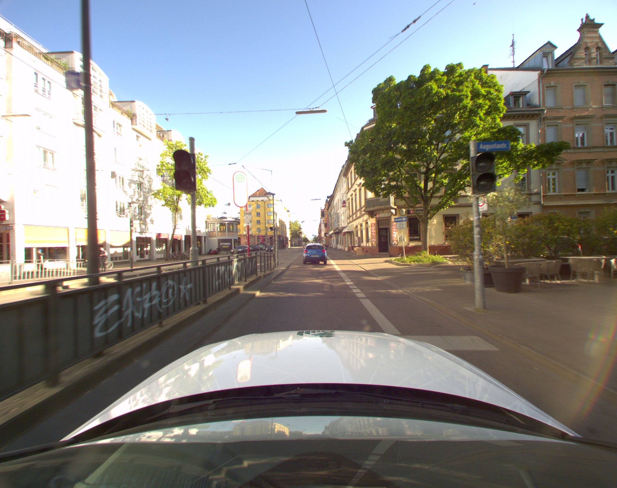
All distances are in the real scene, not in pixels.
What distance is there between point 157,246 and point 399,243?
33.9 m

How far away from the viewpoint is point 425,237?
624 inches

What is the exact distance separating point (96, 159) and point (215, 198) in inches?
1388

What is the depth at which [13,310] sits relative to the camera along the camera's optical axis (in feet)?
6.11

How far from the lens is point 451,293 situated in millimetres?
6368

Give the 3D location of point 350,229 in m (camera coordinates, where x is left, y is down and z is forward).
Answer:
(-5.11, -1.68, 30.86)

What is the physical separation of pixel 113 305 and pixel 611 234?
44.4 ft

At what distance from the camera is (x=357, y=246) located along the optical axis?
2706 cm

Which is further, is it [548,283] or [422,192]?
[422,192]

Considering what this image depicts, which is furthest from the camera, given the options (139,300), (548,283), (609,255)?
(609,255)

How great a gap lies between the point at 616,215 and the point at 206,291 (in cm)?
1351

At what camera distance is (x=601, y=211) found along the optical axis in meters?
8.86

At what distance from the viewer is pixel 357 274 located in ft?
36.9

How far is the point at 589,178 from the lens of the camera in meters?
19.7

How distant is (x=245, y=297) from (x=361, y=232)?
21.4m

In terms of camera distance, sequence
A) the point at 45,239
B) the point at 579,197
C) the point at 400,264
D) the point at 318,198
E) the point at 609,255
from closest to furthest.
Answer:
1. the point at 609,255
2. the point at 400,264
3. the point at 45,239
4. the point at 579,197
5. the point at 318,198

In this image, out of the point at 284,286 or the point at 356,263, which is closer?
the point at 284,286

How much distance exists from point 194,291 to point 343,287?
500 centimetres

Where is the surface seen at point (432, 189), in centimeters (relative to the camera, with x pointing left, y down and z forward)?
(-751, -326, 1443)

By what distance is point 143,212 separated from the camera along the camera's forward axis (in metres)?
27.6

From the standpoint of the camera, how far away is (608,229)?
8265mm

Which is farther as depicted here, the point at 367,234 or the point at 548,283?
the point at 367,234

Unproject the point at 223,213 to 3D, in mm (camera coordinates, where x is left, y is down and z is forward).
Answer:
(10256, -3271, 26410)
